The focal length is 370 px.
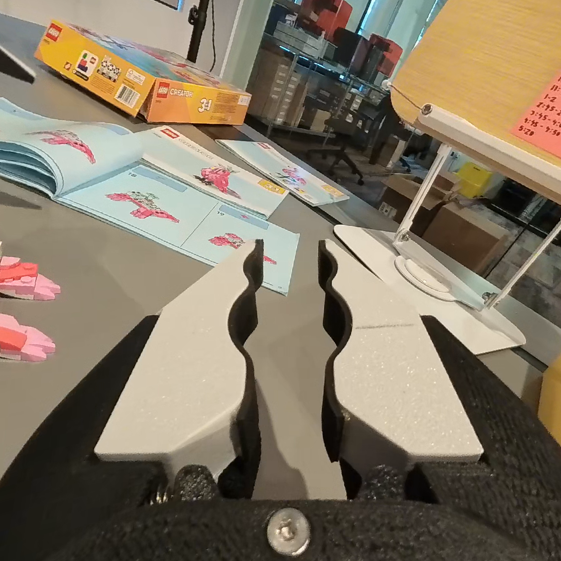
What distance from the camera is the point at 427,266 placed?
0.455m

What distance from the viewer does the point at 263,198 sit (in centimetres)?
45.8

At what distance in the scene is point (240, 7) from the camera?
9.977ft

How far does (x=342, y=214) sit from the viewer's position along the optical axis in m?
0.528

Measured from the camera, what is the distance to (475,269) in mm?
2627

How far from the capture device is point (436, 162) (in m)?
0.420

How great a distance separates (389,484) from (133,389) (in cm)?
5.2

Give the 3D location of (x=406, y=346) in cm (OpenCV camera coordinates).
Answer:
(2.9, 1.5, 8.5)

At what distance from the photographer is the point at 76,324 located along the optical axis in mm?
206

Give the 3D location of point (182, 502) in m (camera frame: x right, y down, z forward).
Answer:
(-0.014, 0.032, 0.055)

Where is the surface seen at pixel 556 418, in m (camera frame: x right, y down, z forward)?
(0.197, 0.097, 0.257)

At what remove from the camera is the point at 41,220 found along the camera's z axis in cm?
26.6

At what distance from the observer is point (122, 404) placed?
0.074m
